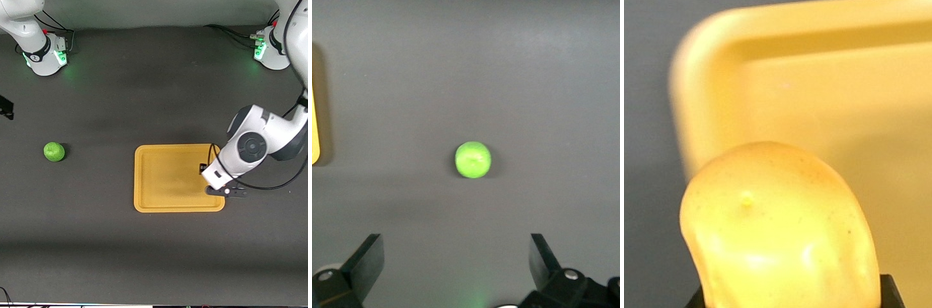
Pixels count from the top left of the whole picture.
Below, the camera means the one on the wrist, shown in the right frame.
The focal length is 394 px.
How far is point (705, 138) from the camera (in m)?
0.20
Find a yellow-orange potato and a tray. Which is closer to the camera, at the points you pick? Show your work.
Yellow-orange potato: pixel (777, 269), depth ≈ 11.4 cm
Tray: pixel (711, 67), depth ≈ 19.7 cm
Compare the depths: 11.4 < 19.7
Answer: yellow-orange potato
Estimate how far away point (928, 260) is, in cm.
25.6
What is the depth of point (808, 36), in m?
0.20
